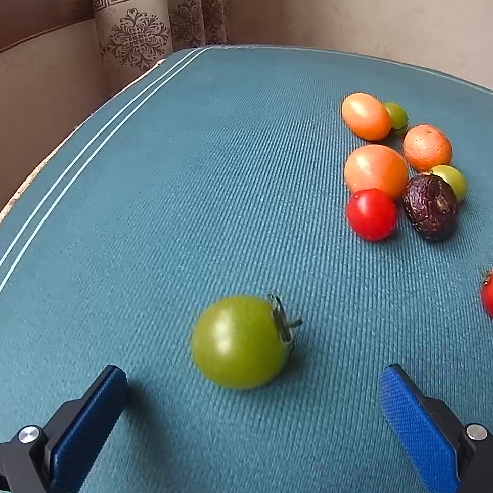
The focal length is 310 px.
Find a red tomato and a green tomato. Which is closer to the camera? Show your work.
Red tomato: at (370, 210), depth: about 14.2 cm
Green tomato: at (241, 338), depth: about 9.2 cm
Compare the depths: 9.2 < 14.2
Answer: green tomato
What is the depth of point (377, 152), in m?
0.157
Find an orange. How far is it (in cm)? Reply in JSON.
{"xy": [427, 148], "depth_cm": 17.8}
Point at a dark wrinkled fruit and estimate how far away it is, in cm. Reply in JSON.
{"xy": [430, 201], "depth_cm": 14.6}
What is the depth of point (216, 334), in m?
0.093
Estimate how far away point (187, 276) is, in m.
0.146
